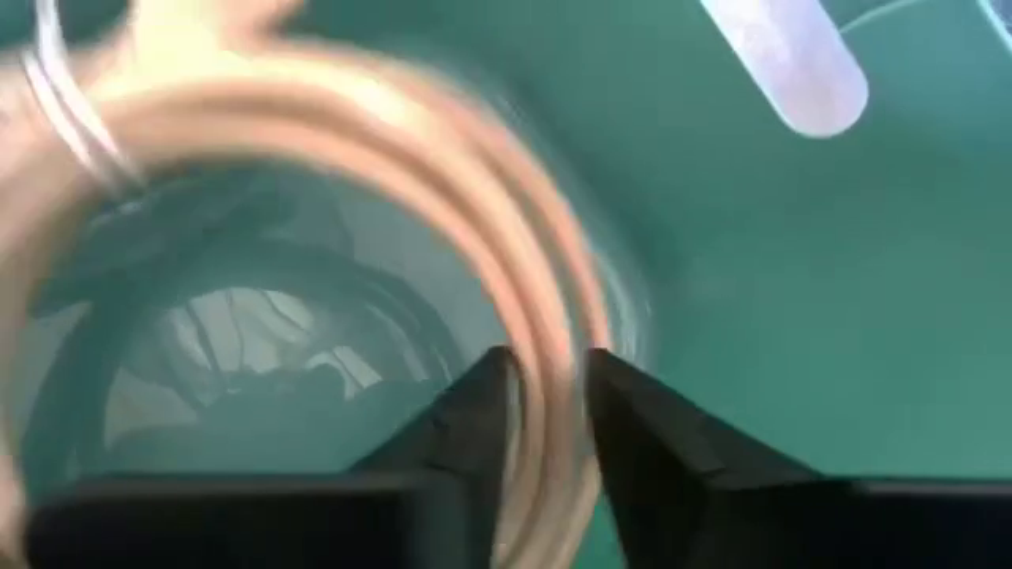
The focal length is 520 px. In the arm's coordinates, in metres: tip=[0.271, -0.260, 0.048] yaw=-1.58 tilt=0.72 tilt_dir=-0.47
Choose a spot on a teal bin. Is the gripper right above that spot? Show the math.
Teal bin: at (807, 263)
Spot straight below the gripper: (554, 370)
Error right in the image ≈ 0.079 m
Error up in the image ≈ 0.034 m
Image right, in the arm's axes = (cos(yaw), sin(yaw)) = (cos(-1.58), sin(-1.58)) = (-0.009, -1.000)
Image up, in the arm's axes = (-sin(yaw), cos(yaw)) = (1.000, -0.009)
Move = error right × image right + error up × image up = 0.079 × (-0.009, -1.000) + 0.034 × (1.000, -0.009) = (0.033, -0.079) m
Goal = tip + move = (0.271, -0.260) + (0.033, -0.079) = (0.304, -0.339) m
Distance to move = √(0.033² + (-0.079)²) = 0.086 m
Lined up (within 0.02 m)? 0.086 ≥ 0.02, so no
